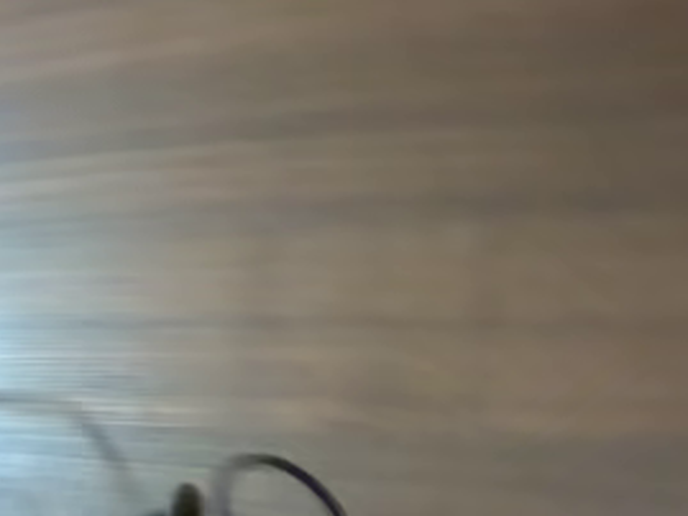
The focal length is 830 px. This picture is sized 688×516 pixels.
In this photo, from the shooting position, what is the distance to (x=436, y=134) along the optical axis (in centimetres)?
42.7

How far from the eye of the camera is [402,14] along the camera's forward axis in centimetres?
44.6

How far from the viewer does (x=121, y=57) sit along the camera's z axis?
46.7 cm

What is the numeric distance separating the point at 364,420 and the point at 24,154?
24.6 cm

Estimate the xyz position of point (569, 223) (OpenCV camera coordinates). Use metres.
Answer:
(0.097, -0.015, 0.406)

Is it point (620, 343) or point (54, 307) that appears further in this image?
point (54, 307)

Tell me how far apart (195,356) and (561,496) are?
178 mm

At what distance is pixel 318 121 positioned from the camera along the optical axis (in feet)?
1.438

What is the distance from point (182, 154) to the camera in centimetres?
44.5

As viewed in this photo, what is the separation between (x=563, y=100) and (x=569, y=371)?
0.127 metres

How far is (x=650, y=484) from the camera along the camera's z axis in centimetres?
37.3

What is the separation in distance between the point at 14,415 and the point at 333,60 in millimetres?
253

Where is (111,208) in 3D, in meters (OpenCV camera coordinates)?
(-0.127, -0.028, 0.443)

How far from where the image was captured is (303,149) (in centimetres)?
43.6

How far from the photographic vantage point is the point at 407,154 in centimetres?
42.6

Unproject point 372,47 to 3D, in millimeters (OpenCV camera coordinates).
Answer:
(11, -107, 444)

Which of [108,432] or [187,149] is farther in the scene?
[187,149]

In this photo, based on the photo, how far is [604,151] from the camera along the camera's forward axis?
1.353 ft

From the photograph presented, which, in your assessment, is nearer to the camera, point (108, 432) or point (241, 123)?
point (108, 432)

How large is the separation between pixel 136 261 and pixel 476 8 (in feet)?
0.693

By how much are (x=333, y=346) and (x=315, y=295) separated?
27mm
